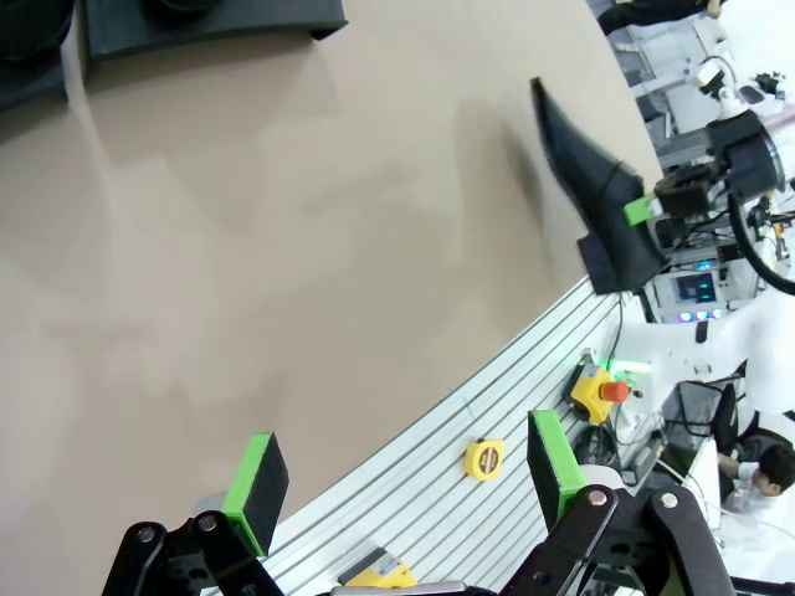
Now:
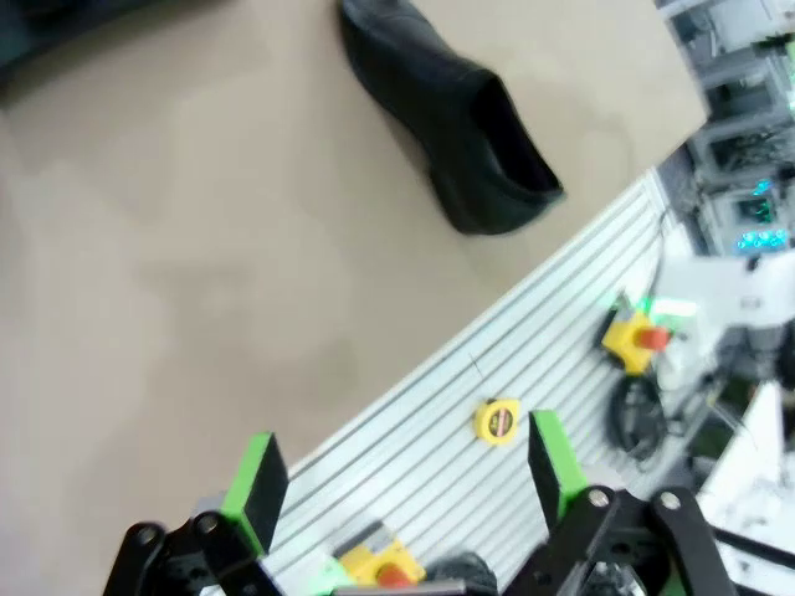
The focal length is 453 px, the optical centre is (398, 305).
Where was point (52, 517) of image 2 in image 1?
[96, 519]
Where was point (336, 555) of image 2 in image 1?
[341, 580]
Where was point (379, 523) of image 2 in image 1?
[382, 550]
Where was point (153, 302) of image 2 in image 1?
[238, 310]
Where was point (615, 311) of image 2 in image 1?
[582, 367]
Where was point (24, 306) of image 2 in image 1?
[103, 295]
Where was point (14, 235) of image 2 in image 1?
[101, 223]
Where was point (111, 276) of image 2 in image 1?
[200, 280]
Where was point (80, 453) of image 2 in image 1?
[141, 452]
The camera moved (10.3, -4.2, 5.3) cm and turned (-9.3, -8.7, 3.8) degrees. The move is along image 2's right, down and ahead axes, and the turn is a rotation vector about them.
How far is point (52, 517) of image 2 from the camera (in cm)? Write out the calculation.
In image 1: (96, 519)
Lens distortion: too large to triangulate
Depth ≈ 25.3 cm
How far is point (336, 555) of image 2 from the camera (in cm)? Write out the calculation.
In image 1: (341, 580)
Lens distortion: too large to triangulate
Depth ≈ 49.9 cm
